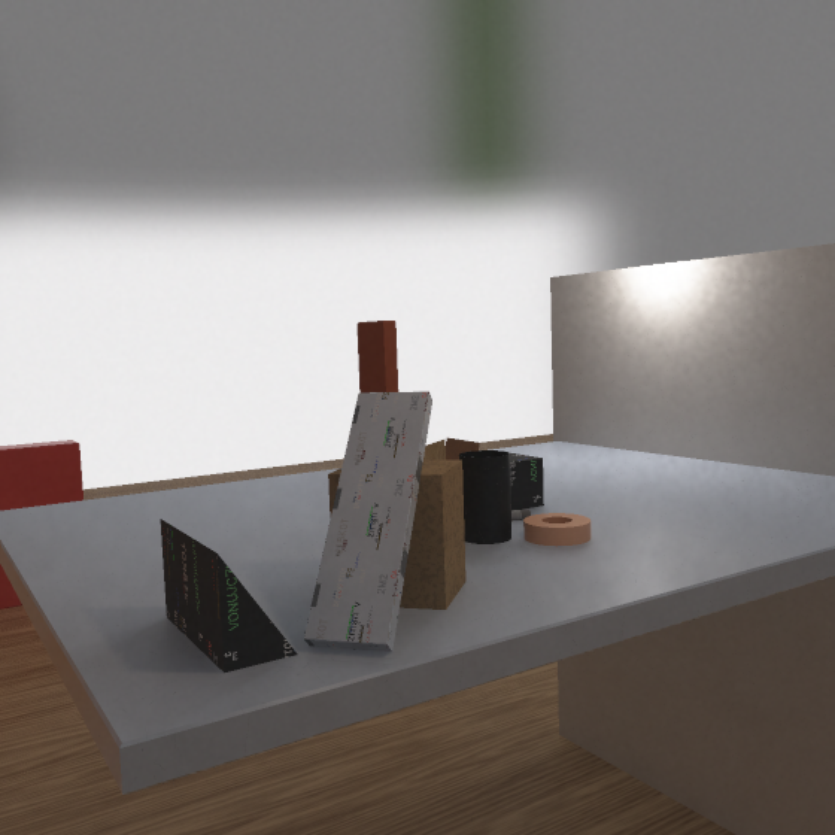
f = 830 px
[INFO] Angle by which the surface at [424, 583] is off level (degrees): 90
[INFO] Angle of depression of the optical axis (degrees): 5
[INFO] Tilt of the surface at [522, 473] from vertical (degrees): 0
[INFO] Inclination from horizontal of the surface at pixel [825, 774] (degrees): 90
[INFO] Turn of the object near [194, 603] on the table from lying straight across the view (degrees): 58
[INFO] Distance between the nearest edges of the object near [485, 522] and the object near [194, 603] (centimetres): 28
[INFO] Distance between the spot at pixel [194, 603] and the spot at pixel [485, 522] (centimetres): 35
